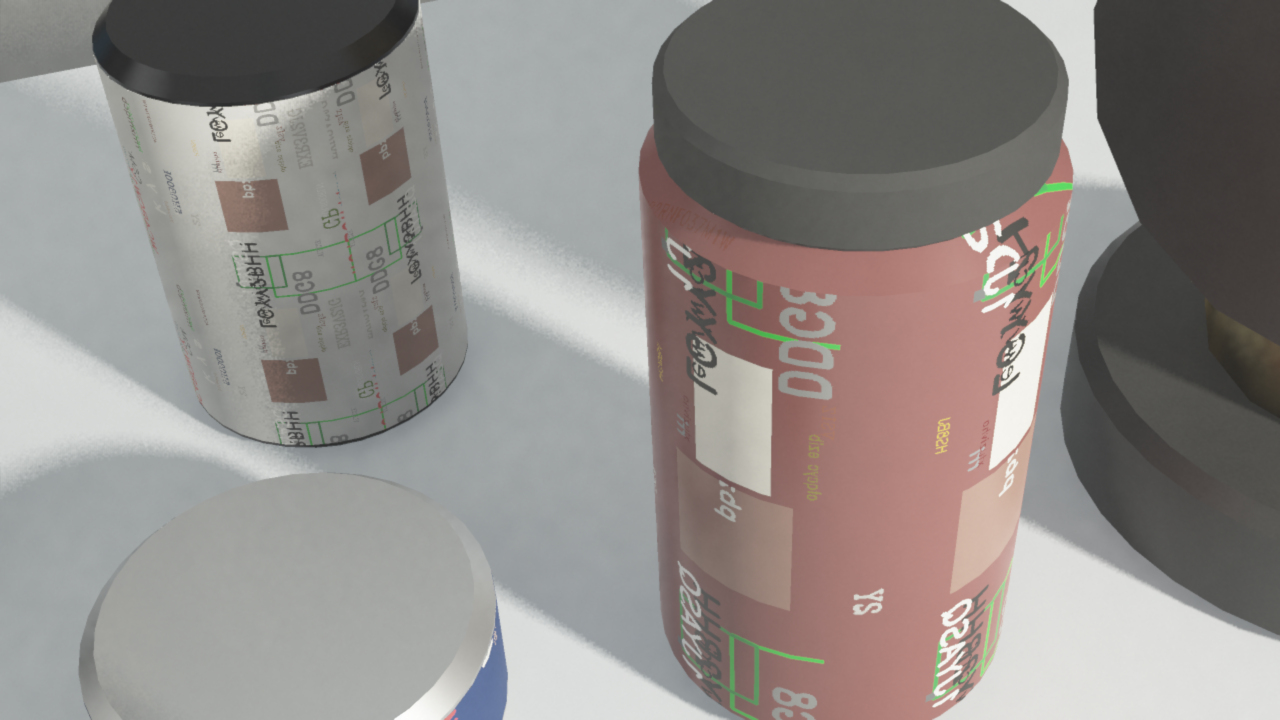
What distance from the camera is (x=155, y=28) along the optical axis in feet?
1.20

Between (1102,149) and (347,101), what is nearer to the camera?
(347,101)

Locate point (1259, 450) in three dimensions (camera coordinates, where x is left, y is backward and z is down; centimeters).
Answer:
(-13.5, -35.8, 2.0)

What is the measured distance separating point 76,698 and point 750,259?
7.69 inches

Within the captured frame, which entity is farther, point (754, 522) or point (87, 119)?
point (87, 119)

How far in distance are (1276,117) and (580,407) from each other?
0.19 meters

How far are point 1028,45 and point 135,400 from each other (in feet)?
0.86

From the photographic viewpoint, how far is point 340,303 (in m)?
0.39

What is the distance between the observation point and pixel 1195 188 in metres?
0.33

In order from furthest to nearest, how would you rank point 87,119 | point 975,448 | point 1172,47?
1. point 87,119
2. point 1172,47
3. point 975,448

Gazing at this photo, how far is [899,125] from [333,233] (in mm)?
159

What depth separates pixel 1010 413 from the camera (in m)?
0.29

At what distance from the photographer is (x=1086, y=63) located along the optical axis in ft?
1.78

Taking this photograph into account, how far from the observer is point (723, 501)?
1.003 ft

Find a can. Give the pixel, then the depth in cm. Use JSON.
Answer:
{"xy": [292, 206], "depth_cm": 36.7}

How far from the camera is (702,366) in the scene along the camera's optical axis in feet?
0.94

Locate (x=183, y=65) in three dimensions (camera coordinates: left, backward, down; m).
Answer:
(0.098, -0.353, -0.063)

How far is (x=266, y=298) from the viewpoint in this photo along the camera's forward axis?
38.3cm
